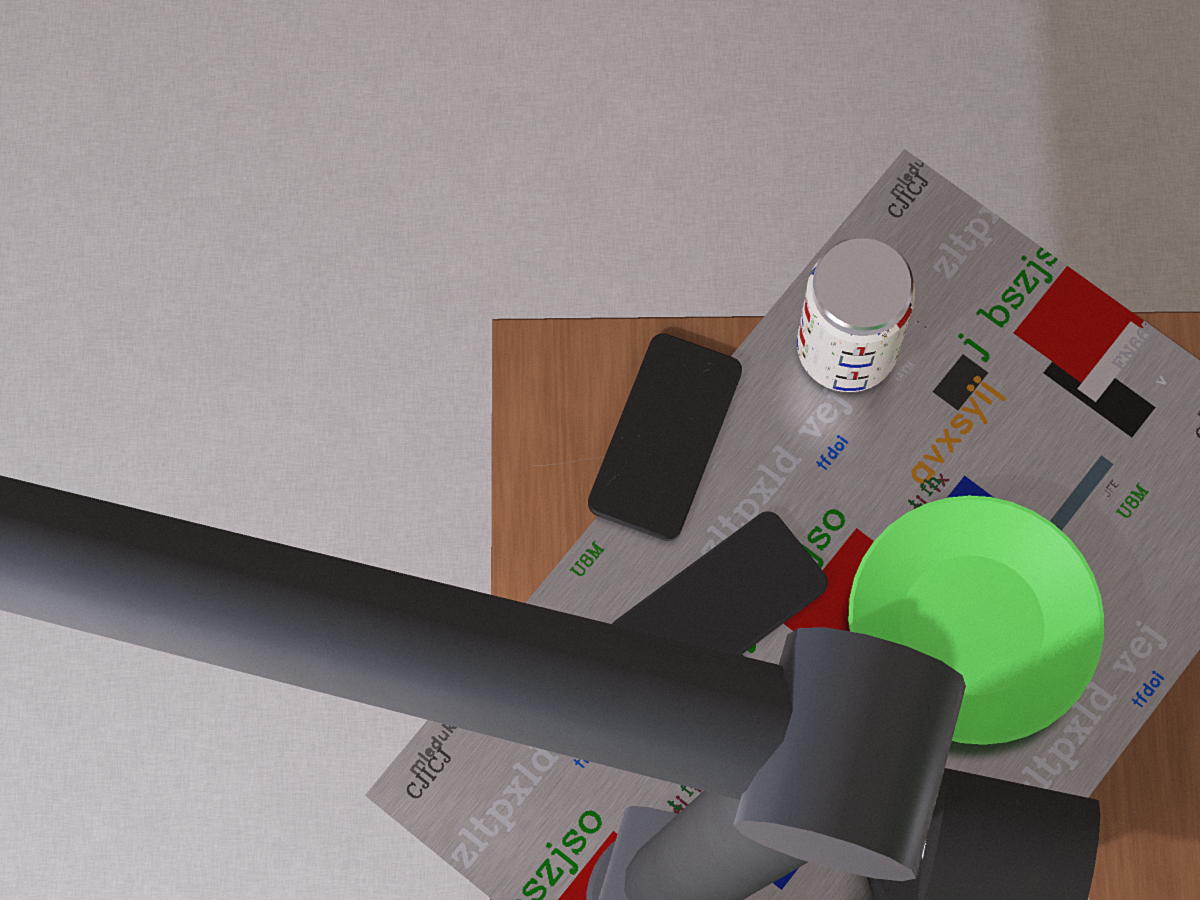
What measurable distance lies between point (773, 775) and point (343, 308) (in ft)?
5.48

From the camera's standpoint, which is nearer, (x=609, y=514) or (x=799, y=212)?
(x=609, y=514)

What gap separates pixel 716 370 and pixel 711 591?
0.17 m

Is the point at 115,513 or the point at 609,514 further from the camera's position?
the point at 609,514

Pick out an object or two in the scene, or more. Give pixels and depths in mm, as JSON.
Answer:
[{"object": "phone", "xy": [734, 590], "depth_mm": 1896}]

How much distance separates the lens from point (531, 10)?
9.311 ft

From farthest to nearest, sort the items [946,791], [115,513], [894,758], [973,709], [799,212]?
[799,212], [973,709], [946,791], [115,513], [894,758]

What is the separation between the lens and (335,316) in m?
2.73

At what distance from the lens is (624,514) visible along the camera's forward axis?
1.91m

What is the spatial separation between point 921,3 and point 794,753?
72.57 inches

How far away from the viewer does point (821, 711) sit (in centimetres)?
112.6

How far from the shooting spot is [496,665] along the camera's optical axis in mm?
1163

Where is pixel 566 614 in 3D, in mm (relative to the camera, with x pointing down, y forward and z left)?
(75, 1183, 15)

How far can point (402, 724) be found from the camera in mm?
2602

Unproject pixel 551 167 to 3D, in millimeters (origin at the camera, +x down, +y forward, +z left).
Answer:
(-305, 2782, 52)

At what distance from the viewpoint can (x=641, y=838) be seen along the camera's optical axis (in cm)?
172.4

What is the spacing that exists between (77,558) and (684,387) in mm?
799

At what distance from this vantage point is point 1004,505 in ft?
6.22
